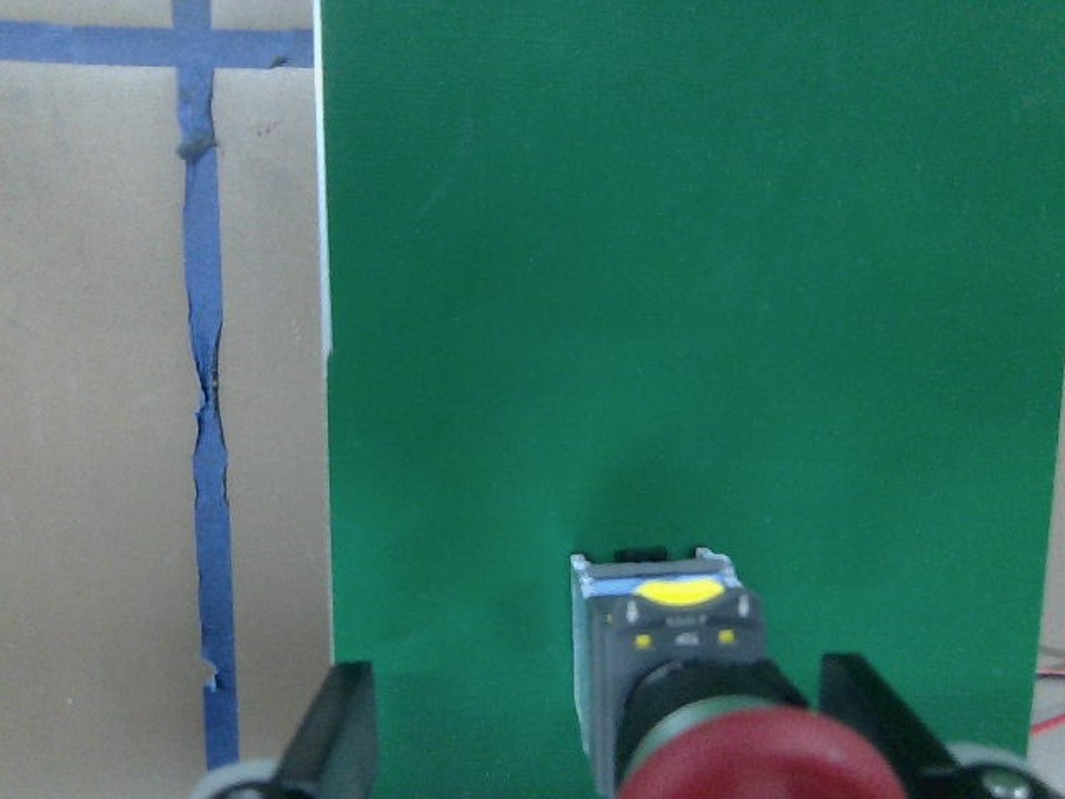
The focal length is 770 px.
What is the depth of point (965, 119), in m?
0.150
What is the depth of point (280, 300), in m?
0.218
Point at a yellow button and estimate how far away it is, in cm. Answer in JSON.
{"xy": [689, 591], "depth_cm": 13.8}
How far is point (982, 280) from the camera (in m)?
0.154
